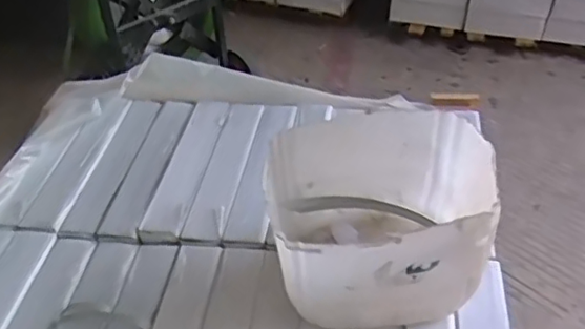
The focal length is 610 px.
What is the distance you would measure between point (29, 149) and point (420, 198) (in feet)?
2.008

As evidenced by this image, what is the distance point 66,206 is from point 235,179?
0.838 ft

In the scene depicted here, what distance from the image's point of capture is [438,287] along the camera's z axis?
0.659 m

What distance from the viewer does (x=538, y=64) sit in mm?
2707

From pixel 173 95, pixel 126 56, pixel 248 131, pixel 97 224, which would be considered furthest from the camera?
pixel 126 56

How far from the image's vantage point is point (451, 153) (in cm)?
75.4

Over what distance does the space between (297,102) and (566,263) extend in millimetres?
1114

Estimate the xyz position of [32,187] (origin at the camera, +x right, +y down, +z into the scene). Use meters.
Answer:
(-0.397, 0.035, 0.937)

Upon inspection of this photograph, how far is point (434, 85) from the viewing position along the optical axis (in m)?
2.635

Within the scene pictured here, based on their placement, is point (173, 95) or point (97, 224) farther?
point (173, 95)

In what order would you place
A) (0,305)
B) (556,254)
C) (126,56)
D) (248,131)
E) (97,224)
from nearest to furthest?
(0,305) < (97,224) < (248,131) < (556,254) < (126,56)

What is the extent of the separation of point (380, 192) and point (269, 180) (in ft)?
0.635

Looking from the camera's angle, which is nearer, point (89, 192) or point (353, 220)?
point (353, 220)

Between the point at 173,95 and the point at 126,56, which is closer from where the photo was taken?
the point at 173,95

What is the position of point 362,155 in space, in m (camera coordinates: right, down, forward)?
(0.091, -0.012, 0.797)

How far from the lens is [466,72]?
270.9cm

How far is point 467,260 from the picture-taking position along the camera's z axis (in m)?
0.644

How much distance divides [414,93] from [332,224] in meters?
1.970

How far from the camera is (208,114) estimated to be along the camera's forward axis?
40.75 inches

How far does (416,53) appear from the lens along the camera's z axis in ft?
9.256

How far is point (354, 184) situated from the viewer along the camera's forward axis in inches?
32.77

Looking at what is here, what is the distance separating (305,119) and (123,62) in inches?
51.06

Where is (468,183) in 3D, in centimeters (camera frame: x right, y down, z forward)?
(22.2, 2.4, 77.3)
